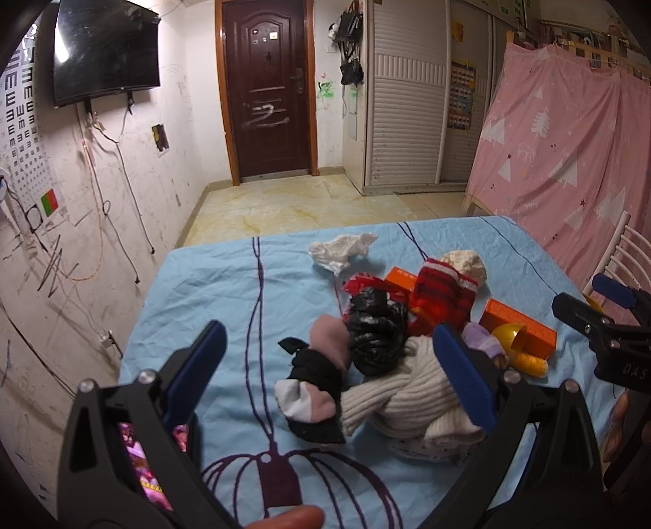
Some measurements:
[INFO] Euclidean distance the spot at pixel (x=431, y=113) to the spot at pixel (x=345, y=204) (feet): 4
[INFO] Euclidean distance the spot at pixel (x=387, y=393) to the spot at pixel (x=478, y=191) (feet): 6
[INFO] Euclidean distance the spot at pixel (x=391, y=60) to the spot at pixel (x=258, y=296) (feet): 7
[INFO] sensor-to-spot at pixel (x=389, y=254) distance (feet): 1
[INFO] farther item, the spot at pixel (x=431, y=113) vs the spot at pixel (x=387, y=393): spot at pixel (x=431, y=113)
